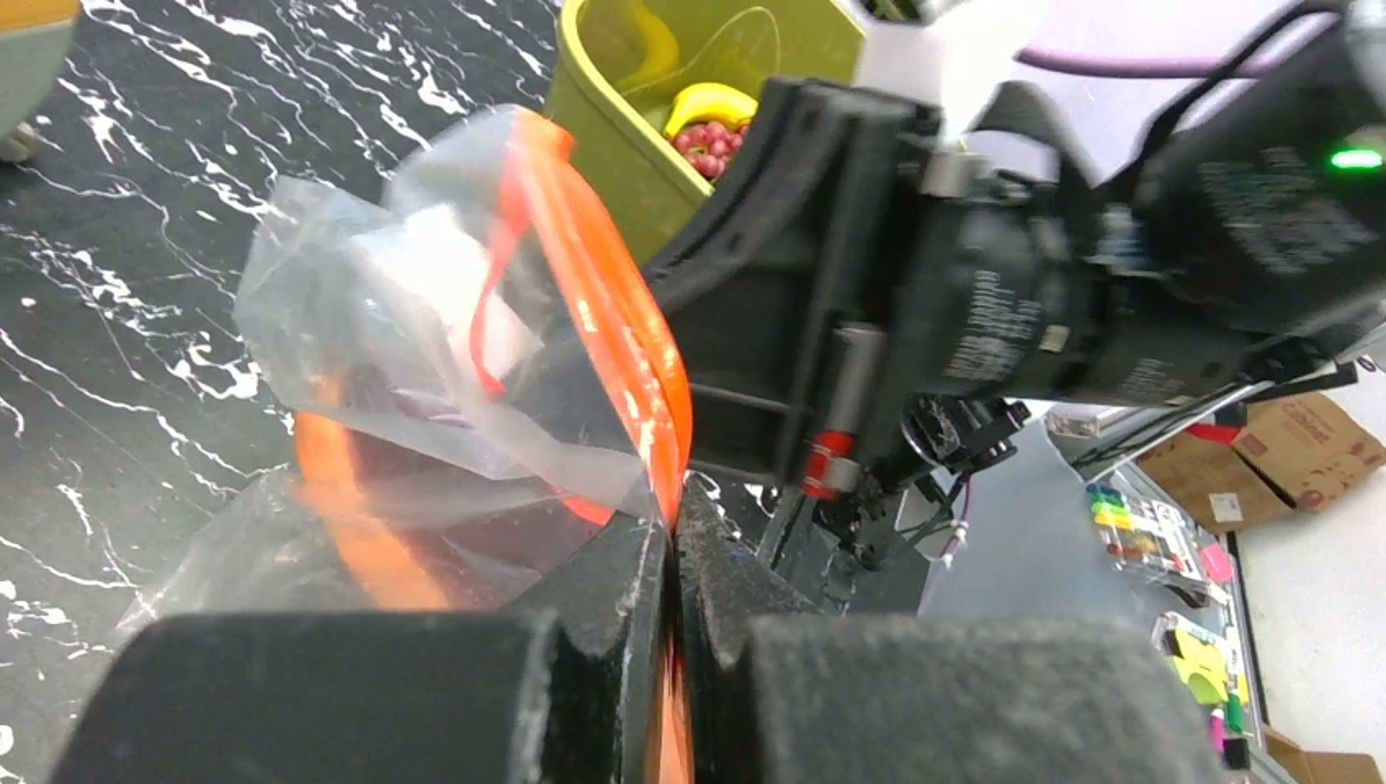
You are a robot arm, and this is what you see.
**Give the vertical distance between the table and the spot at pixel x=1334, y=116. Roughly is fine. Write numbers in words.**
thirty-eight centimetres

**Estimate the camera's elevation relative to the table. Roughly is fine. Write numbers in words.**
thirty-nine centimetres

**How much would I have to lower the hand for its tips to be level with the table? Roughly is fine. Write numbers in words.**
twenty-seven centimetres

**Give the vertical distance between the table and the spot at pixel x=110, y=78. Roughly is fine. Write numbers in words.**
zero centimetres

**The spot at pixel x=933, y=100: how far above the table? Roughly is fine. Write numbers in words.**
thirty-four centimetres

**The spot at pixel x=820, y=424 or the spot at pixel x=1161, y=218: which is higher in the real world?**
the spot at pixel x=1161, y=218

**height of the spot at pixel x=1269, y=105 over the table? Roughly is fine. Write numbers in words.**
thirty-eight centimetres

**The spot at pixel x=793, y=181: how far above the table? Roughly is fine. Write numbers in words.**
thirty-one centimetres

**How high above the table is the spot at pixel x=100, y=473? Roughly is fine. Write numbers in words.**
zero centimetres

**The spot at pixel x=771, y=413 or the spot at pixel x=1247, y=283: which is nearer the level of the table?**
the spot at pixel x=771, y=413

